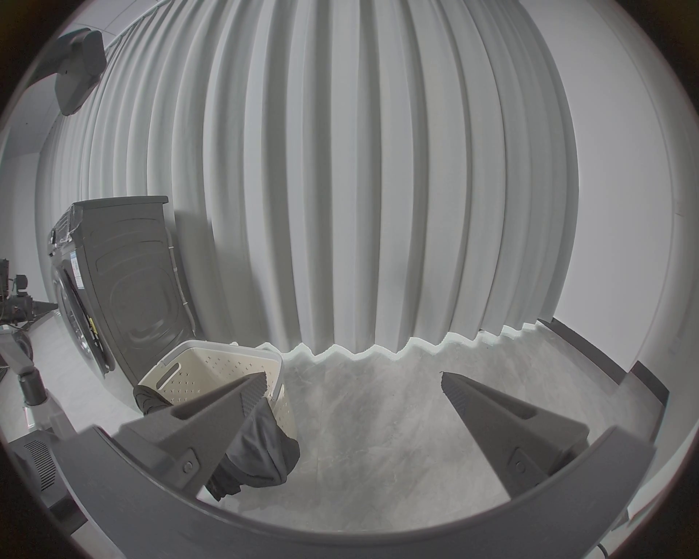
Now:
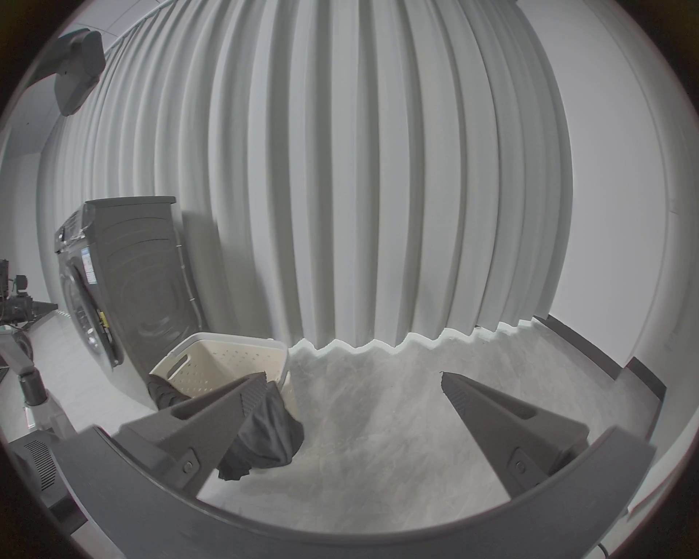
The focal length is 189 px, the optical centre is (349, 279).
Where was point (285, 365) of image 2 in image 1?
[280, 376]
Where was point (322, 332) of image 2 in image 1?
[321, 337]
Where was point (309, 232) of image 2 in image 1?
[307, 232]
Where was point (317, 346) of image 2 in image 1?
[315, 352]
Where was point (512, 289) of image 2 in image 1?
[517, 292]
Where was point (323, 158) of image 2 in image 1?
[322, 155]
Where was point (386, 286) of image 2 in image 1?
[388, 290]
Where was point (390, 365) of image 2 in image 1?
[391, 372]
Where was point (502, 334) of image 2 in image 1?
[506, 339]
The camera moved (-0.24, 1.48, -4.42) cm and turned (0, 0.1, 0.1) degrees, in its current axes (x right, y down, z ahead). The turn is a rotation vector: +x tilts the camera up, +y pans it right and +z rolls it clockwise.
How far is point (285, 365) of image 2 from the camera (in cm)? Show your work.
Same point in image 1: (280, 376)
Lens distortion: too large to triangulate
Estimated depth ≈ 44.3 cm
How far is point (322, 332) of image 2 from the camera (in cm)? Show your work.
Same point in image 1: (321, 337)
Lens distortion: small
With the camera's turn undone = (321, 337) rotated by (0, -0.1, -0.1) degrees = (321, 337)
Parallax in y = 337 - 332 = 5 px, too small to triangulate
Estimated depth ≈ 95.0 cm
